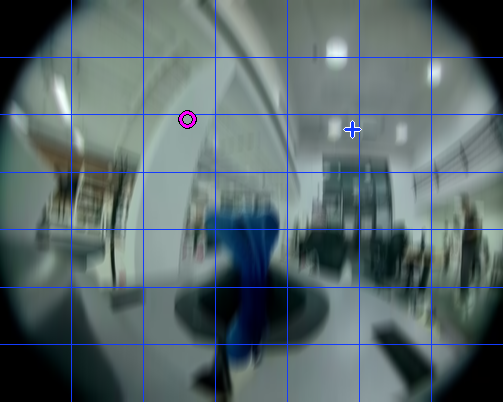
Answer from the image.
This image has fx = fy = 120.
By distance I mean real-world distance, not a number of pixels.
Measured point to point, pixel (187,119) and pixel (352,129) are 20.2 ft apart.
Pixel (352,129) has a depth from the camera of 12.1 ft.
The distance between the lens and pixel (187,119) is 1.5 ft.
